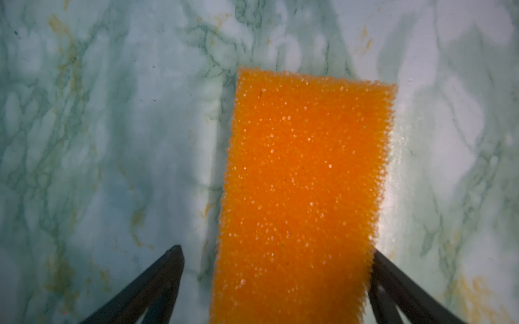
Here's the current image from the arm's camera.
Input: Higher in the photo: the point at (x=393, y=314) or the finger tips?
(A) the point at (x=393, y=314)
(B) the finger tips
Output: B
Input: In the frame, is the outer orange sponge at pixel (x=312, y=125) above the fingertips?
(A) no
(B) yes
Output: B
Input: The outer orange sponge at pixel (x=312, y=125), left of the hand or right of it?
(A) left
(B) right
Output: B
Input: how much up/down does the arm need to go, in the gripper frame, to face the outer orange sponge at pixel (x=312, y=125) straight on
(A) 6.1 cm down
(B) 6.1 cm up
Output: B
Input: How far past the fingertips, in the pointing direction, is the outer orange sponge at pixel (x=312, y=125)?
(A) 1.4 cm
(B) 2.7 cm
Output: A
